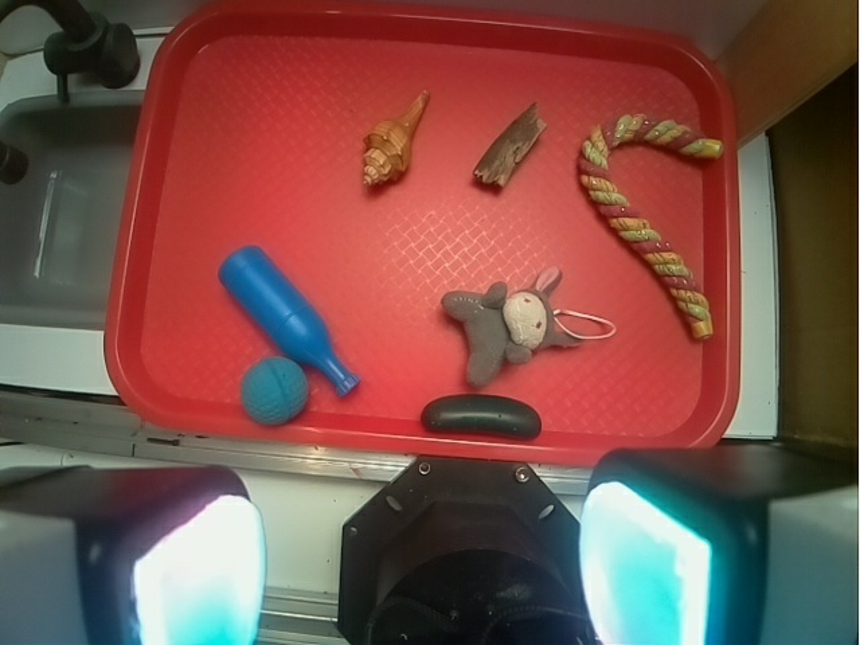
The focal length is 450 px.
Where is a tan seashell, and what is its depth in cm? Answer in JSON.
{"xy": [393, 141], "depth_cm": 27.8}
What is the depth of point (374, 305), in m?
0.292
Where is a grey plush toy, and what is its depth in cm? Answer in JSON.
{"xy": [507, 323], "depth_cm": 25.6}
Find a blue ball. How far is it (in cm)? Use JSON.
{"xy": [274, 391], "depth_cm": 26.1}
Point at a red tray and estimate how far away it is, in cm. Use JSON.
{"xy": [148, 227], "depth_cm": 30.0}
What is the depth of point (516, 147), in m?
0.284
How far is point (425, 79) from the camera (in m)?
0.305
